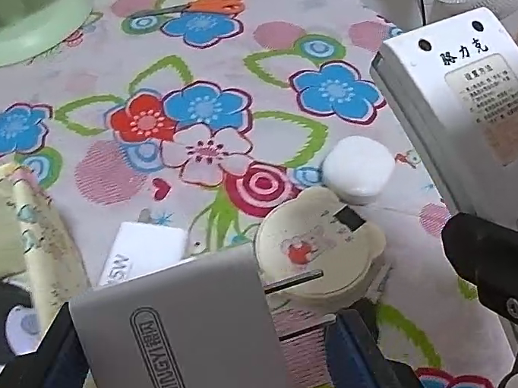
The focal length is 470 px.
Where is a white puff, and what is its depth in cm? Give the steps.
Pixel: (358, 159)
Edges: (333, 148), (384, 190)
Apparent size = √((384 − 333)² + (190 − 148)²) = 66 px
Actual size ≈ 4.6 cm
Distance = focal length × actual size ÷ apparent size = 470 × 4.6 ÷ 66 = 32.8 cm
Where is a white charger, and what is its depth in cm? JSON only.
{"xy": [142, 250], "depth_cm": 27.4}
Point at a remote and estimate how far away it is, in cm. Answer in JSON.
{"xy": [484, 118], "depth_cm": 10.8}
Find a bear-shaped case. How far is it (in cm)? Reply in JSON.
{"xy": [317, 250], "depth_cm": 27.9}
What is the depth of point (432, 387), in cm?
22.3
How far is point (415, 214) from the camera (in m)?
0.295
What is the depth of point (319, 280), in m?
0.268
